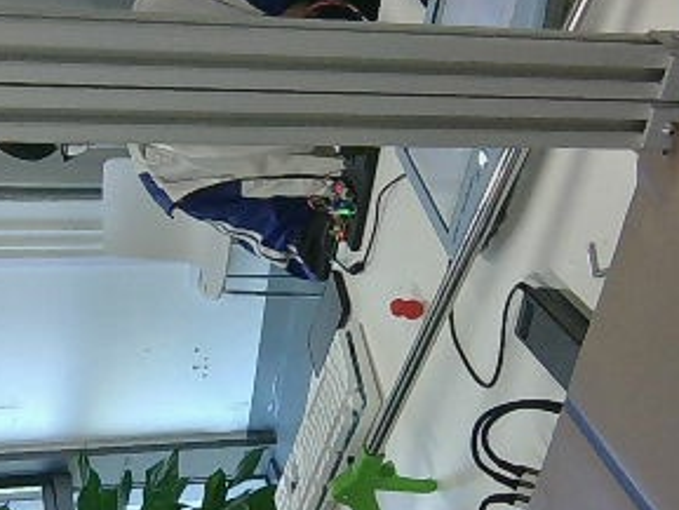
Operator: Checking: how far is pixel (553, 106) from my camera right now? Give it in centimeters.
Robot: The depth of pixel (553, 106) is 61.8 centimeters.
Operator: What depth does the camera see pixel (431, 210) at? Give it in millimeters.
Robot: Pixel (431, 210) sits 1102 millimeters from the camera.
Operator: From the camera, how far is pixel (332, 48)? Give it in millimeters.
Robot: Along the camera's viewing axis, pixel (332, 48) is 564 millimeters out.
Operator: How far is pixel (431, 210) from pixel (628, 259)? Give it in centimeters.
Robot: Pixel (431, 210) and pixel (628, 259) sit about 40.3 centimeters from each other.
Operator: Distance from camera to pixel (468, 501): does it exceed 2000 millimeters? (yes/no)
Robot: No
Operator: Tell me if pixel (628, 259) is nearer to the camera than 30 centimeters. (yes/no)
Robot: No
